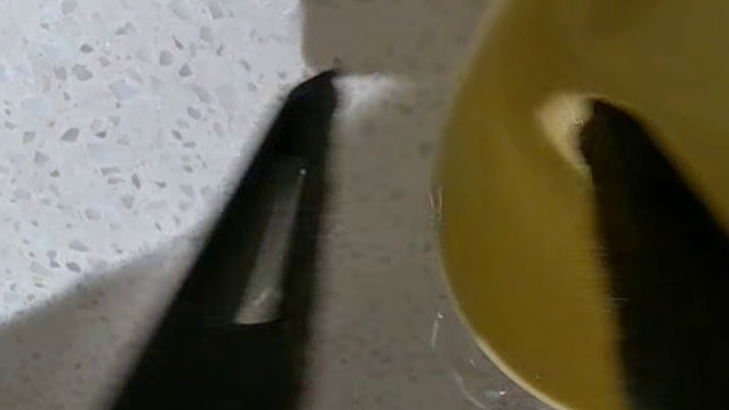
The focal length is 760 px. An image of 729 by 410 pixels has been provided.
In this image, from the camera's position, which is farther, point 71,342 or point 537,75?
point 71,342

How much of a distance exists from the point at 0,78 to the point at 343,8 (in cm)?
6.9

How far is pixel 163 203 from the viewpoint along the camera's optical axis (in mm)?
168

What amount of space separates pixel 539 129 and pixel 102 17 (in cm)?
8.3

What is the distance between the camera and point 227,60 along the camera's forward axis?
0.14 m

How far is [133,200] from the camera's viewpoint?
0.17 metres

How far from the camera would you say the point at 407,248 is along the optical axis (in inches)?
6.97

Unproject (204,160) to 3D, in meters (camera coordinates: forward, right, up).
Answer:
(0.160, -0.034, 0.010)

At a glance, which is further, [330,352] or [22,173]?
[330,352]

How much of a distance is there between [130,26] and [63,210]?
5.3cm

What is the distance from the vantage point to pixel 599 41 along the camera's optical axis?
0.442 feet

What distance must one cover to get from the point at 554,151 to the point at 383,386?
3.86 inches

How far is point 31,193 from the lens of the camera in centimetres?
16.7

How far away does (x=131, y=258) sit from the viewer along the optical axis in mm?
181

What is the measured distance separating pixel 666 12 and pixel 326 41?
0.06 metres

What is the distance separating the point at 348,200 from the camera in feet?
0.55

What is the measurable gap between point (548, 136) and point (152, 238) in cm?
9.3

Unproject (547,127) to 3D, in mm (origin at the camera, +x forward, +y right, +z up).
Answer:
(141, 35, 15)

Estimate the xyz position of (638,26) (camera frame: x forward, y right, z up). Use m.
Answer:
(0.133, 0.050, 0.033)

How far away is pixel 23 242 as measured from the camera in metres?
0.18
